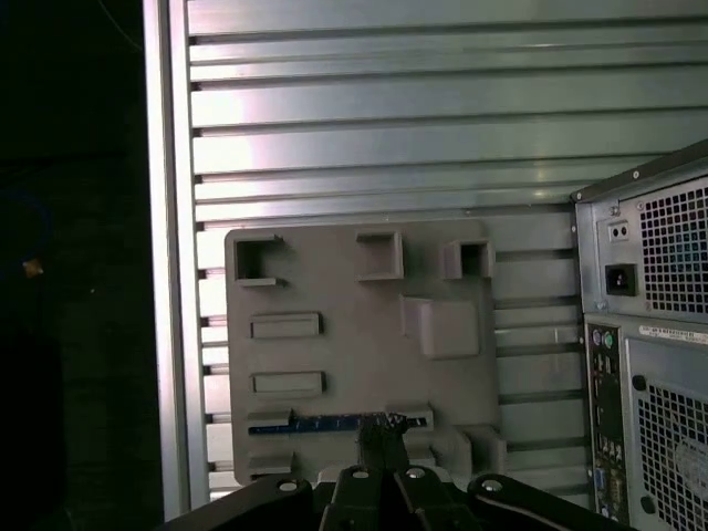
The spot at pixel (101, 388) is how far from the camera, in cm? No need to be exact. 116
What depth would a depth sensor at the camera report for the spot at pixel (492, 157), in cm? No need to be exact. 37
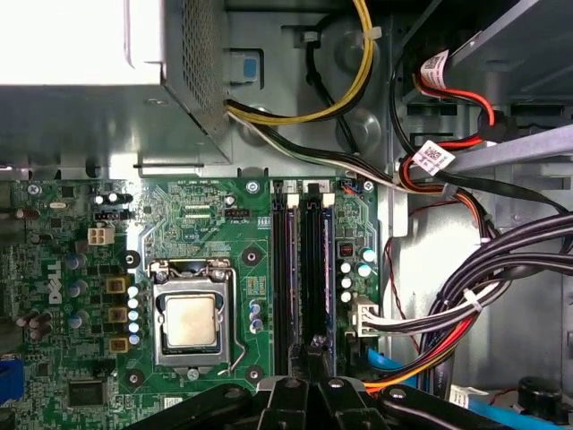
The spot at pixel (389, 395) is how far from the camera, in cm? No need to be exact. 10
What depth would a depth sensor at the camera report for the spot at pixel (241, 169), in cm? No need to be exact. 23
